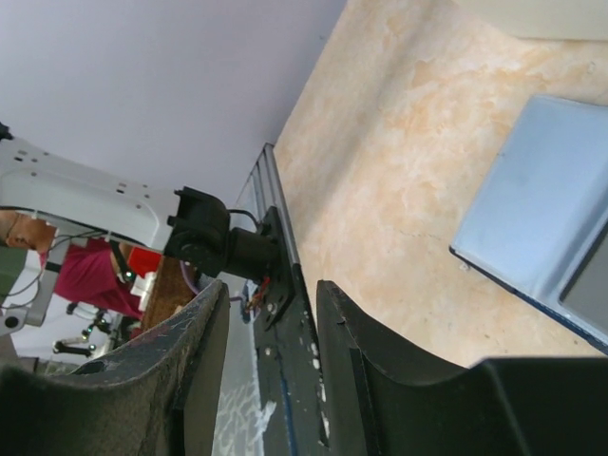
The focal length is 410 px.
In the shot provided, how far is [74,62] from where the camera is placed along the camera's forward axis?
0.651m

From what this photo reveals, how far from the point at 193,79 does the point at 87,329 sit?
2776 millimetres

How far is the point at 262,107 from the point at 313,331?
470 millimetres

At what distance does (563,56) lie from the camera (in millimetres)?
248

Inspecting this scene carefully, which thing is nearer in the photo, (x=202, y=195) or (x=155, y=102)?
(x=202, y=195)

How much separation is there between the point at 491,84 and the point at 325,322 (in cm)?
25.4

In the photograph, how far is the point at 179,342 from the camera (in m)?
0.086

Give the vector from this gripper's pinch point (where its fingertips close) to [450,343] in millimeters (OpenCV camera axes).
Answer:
(101, 50, 109)

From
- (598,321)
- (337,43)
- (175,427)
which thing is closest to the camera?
(175,427)

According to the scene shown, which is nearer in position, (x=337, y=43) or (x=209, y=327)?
(x=209, y=327)

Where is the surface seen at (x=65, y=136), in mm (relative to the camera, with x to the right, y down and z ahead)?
(-430, -165, 715)

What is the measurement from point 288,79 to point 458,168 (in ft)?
1.636

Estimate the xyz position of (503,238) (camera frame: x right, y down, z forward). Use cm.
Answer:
(10.9, 0.6, 22.8)

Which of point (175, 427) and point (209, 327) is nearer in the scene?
point (175, 427)

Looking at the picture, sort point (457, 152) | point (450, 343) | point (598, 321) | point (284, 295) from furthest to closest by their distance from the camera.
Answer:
point (284, 295) > point (457, 152) > point (450, 343) > point (598, 321)

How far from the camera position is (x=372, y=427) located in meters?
0.062

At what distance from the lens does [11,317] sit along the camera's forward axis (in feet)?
2.490

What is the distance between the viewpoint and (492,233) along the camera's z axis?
0.234 metres

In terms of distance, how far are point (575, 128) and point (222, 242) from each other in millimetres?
379

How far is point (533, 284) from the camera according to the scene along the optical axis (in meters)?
0.211

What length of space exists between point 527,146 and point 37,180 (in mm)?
438

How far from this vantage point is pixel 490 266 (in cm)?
23.3

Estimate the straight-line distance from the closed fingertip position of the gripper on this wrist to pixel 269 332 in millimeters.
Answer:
364

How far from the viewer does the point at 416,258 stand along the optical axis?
1.016ft

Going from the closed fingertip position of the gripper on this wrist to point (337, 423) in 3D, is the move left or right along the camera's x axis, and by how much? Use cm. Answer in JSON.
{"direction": "right", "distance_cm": 1.9}

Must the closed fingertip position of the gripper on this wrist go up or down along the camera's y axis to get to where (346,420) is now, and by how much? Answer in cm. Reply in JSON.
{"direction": "down", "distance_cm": 1.8}

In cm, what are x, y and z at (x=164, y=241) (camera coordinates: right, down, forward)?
(-16.0, 1.6, 46.3)
